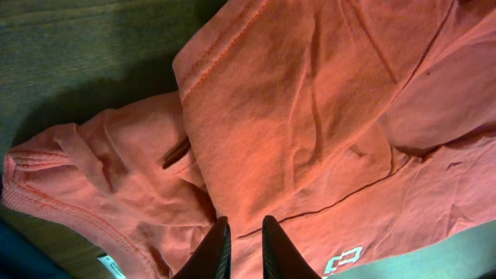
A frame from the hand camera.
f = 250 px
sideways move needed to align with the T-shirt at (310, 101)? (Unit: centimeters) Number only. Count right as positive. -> +3.7
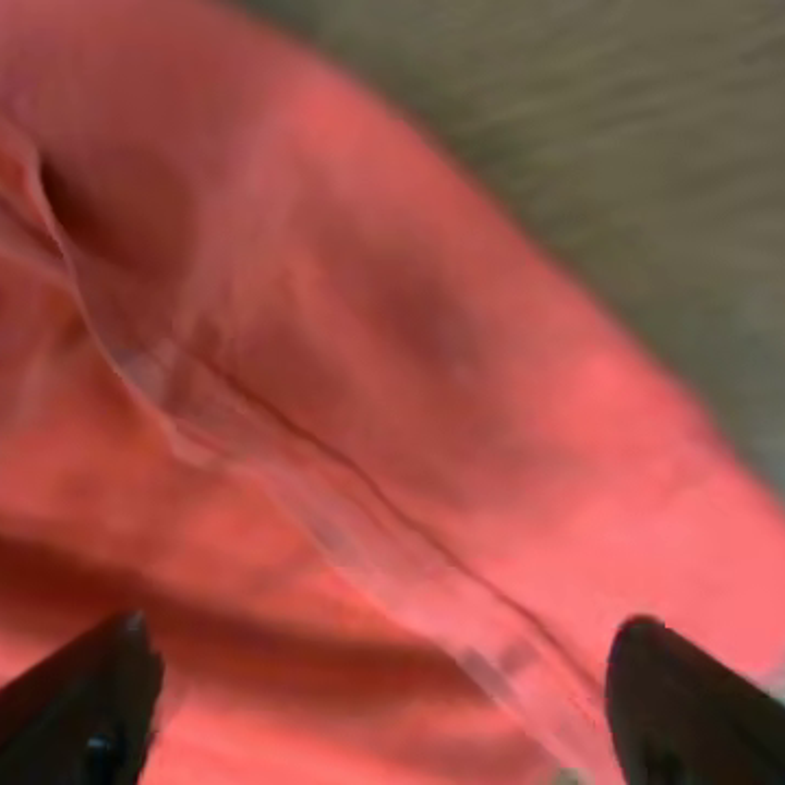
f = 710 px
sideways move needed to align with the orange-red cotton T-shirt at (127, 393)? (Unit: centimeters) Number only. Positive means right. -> -6.8
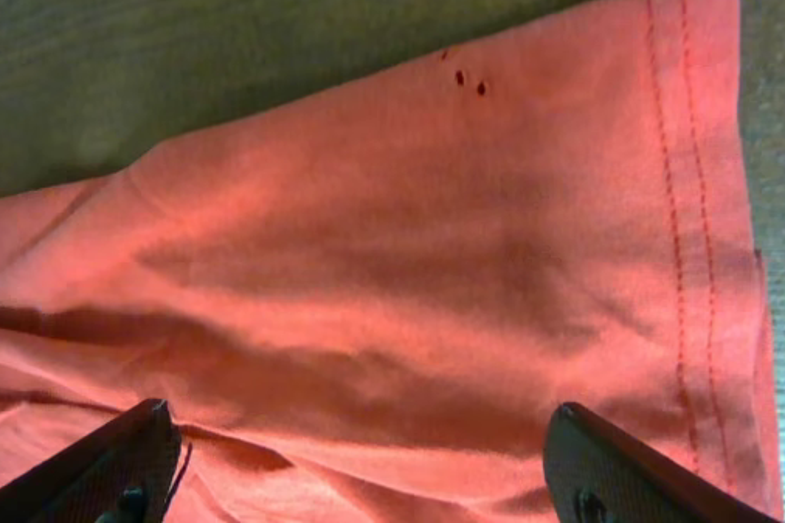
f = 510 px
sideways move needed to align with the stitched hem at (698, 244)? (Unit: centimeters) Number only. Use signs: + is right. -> +7.7
